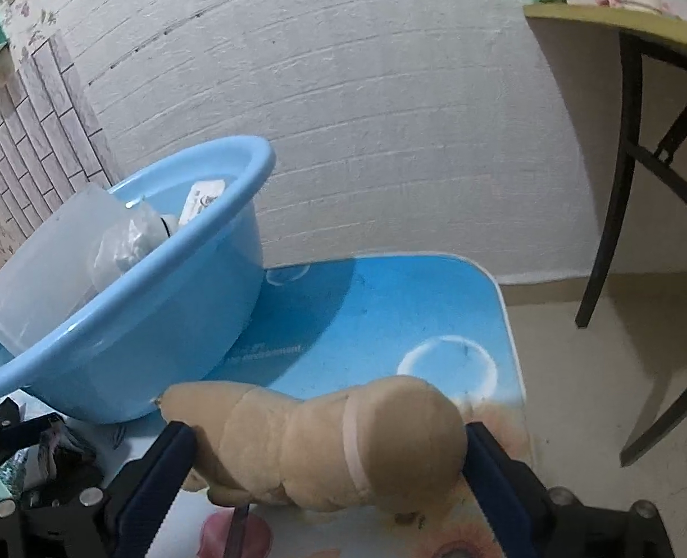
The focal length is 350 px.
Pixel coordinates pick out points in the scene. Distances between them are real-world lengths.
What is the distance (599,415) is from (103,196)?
895 millimetres

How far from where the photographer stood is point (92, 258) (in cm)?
15.2

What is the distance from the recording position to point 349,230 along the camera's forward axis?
76.4cm

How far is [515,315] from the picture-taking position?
2.744 ft

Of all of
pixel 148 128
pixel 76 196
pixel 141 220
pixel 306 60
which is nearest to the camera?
pixel 141 220

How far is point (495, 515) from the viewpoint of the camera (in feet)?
0.223

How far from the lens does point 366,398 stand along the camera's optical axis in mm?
95

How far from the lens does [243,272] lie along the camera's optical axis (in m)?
0.182

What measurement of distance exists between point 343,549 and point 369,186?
2.167 feet

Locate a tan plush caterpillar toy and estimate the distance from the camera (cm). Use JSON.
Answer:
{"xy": [324, 452], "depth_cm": 9.0}

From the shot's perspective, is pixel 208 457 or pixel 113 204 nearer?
pixel 208 457

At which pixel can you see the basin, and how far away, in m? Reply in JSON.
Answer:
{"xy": [133, 341], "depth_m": 0.126}

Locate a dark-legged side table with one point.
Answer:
(665, 135)

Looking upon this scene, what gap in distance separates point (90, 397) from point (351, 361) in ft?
0.448

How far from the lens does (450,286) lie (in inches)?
7.92

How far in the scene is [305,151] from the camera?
2.126ft

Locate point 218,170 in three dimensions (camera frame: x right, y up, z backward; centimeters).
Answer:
(-9.5, 8.7, -24.8)

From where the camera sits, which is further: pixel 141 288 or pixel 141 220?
pixel 141 220

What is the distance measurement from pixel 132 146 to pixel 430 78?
630 millimetres

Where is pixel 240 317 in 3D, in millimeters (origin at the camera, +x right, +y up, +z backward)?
(-57, -21, -185)
